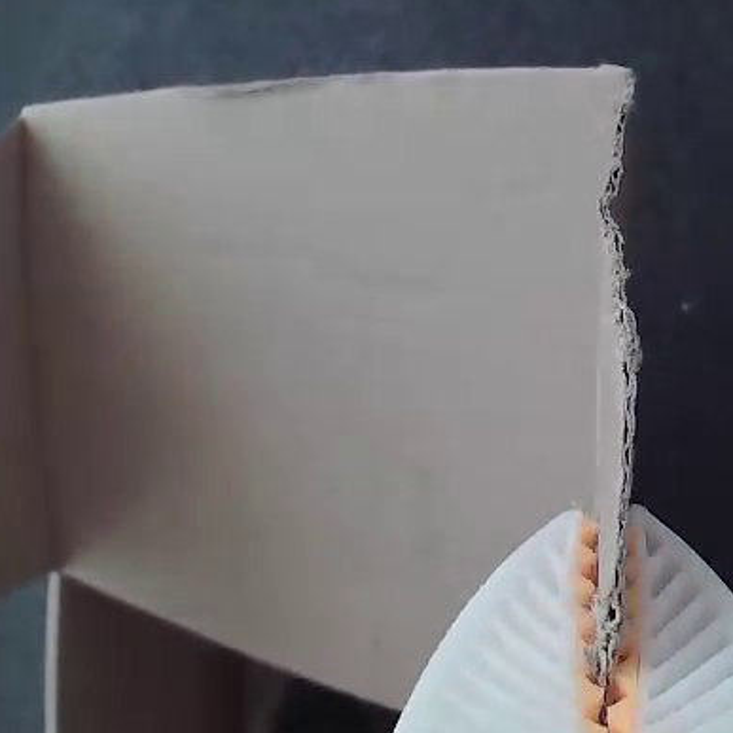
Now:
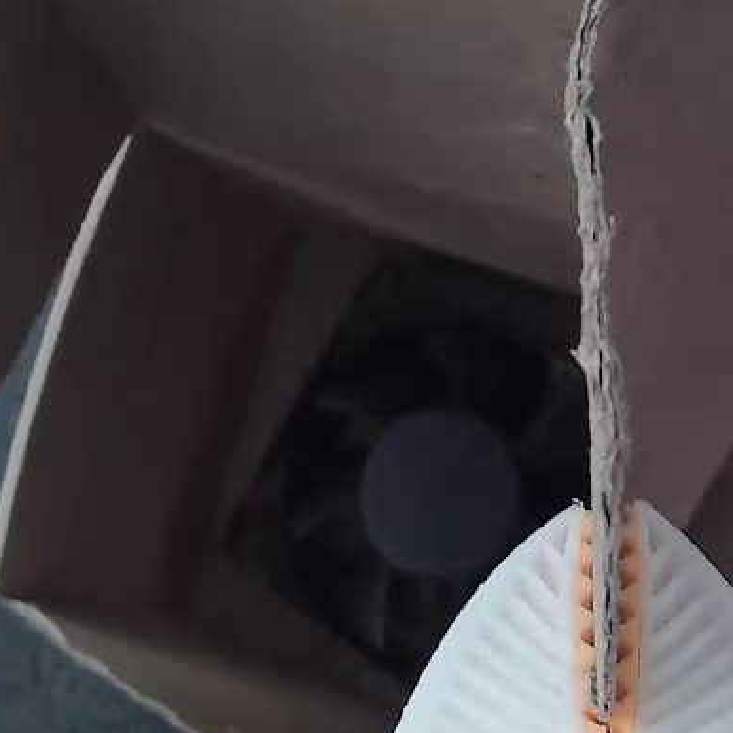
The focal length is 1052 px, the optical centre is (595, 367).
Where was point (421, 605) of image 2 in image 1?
out of view
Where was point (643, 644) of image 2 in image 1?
moved
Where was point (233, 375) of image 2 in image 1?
[218, 714]
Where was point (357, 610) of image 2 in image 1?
out of view
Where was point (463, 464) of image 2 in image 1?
out of view
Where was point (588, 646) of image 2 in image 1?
moved
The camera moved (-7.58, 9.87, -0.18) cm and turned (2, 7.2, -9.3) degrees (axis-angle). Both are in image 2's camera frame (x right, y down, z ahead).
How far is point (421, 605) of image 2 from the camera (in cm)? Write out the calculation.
In image 1: out of view, so can't triangulate
Estimated depth ≈ 26.4 cm
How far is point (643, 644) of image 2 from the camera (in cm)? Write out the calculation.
In image 1: it moved, so can't triangulate
Estimated depth ≈ 12.1 cm
